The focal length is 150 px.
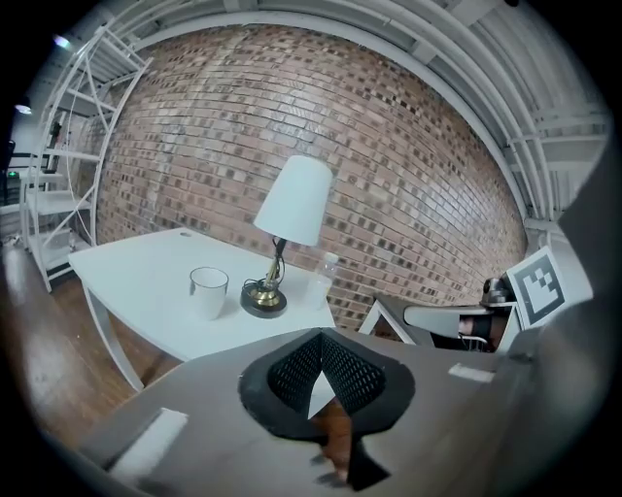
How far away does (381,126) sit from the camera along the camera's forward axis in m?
0.64

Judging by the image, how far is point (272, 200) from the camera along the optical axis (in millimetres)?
280

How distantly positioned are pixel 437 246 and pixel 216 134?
152.2 cm

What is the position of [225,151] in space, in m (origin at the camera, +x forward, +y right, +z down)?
(0.600, -0.453, -0.499)

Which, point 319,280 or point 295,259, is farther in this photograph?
point 295,259

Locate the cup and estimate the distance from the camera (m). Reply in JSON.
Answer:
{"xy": [208, 290], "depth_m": 0.224}

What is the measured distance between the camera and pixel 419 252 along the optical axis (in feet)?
2.75

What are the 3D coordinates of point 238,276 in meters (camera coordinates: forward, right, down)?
(0.472, -0.264, 0.094)

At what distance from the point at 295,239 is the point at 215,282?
0.678ft

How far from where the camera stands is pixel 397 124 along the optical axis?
641 millimetres

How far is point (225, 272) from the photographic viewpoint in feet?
1.51

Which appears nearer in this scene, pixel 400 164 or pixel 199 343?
pixel 199 343

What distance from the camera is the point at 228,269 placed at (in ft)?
1.59

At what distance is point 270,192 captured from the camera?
0.957ft

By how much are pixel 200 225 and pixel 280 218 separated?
681 millimetres

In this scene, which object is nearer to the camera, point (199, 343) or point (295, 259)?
point (199, 343)

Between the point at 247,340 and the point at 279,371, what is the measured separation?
0.838 feet

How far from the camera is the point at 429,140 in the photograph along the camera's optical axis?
2.207 feet
